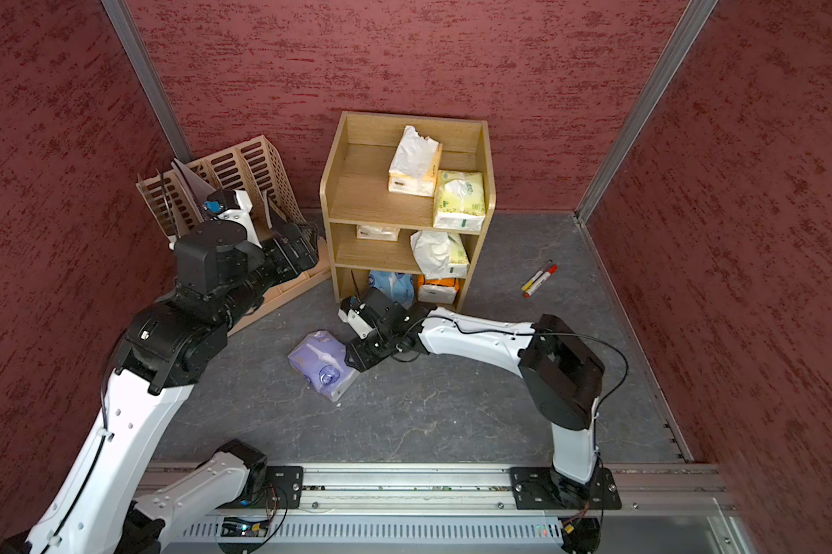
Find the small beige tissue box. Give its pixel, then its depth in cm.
(380, 233), 90.7 cm
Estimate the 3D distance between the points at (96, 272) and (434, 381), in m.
0.745
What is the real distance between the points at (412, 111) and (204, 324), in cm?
76.8
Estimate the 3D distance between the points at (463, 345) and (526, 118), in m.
0.705
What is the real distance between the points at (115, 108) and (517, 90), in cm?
91.3
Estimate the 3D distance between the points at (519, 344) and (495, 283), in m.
0.570
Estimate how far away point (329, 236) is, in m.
0.815
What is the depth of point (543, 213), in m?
1.252
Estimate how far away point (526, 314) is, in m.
1.023
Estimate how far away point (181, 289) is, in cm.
41.7
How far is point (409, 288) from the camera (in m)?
0.981
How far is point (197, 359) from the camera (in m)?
0.394
